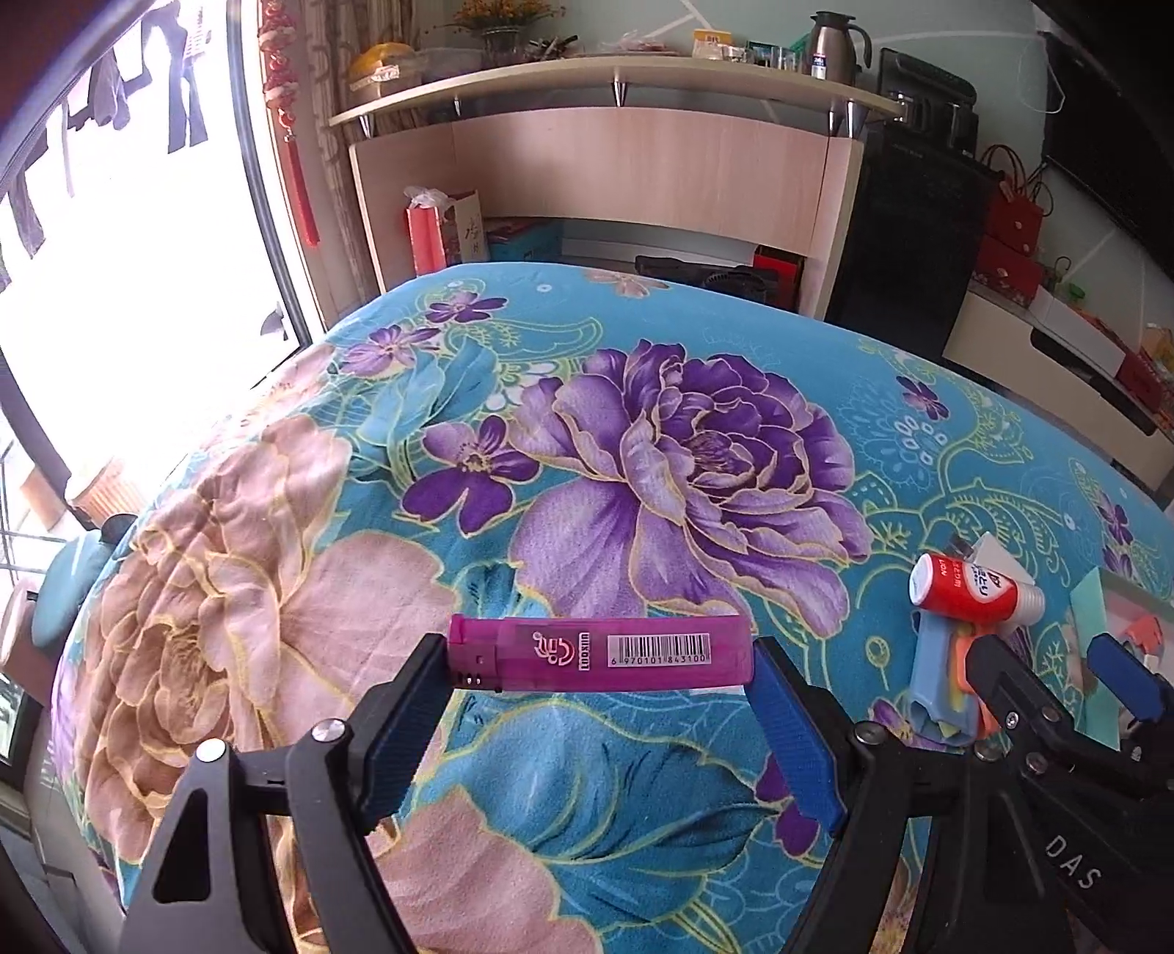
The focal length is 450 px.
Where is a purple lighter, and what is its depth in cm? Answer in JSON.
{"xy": [682, 650], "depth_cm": 10.8}
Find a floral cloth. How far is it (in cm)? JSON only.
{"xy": [499, 439], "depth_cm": 22.5}
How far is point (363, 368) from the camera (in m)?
0.273
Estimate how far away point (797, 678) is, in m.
0.091
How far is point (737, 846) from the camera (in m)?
0.113
